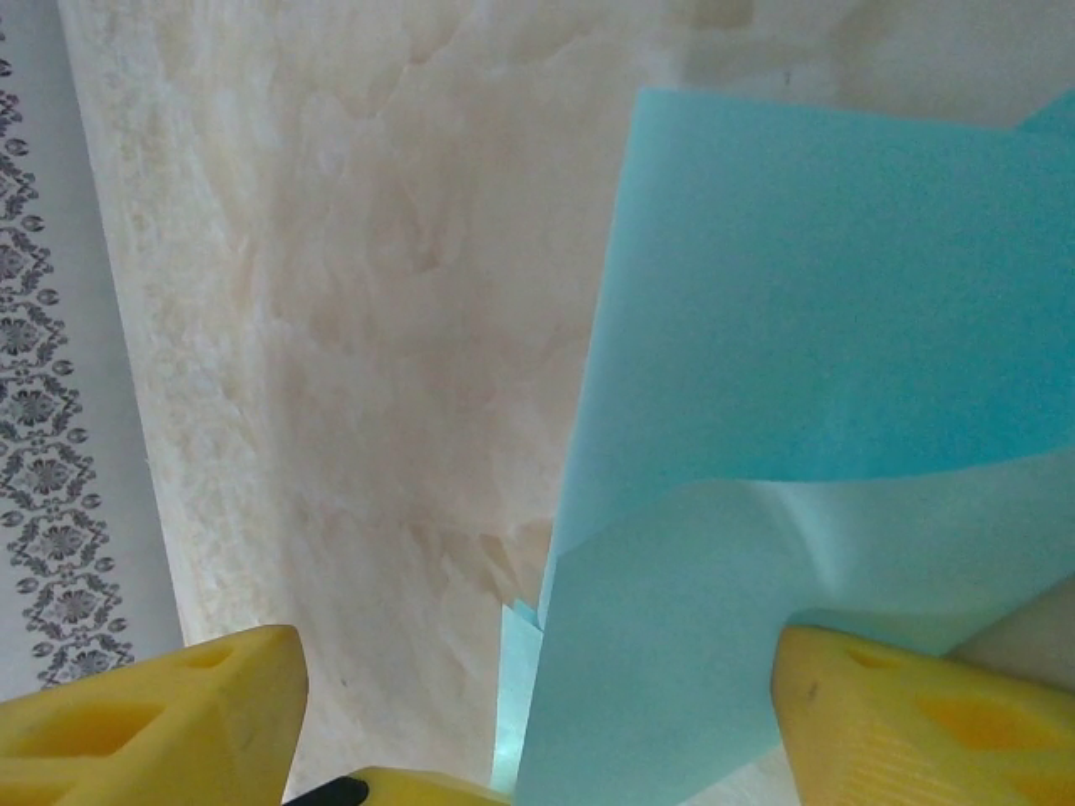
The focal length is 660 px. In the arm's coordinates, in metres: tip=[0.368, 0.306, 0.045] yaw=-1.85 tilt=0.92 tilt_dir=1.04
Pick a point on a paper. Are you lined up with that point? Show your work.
Paper: at (837, 293)
Where the gripper would land, going straight down: (664, 599)
Gap right in the image ≈ 0.019 m
Gap up in the image ≈ 0.050 m
Image right, in the arm's axes = (cos(yaw), sin(yaw)) = (cos(-1.85), sin(-1.85)) = (-0.276, -0.961)
Image up, in the arm's axes = (-sin(yaw), cos(yaw)) = (0.961, -0.276)
Move = gap right * image right + gap up * image up = 0.019 * (-0.276, -0.961) + 0.050 * (0.961, -0.276) = (0.043, -0.032) m
Target = tip + move = (0.368, 0.306) + (0.043, -0.032) = (0.411, 0.274) m
Length of the move = sqrt(0.043^2 + (-0.032)^2) = 0.054 m
Lined up (within 0.02 m)? 0.054 >= 0.02, so no
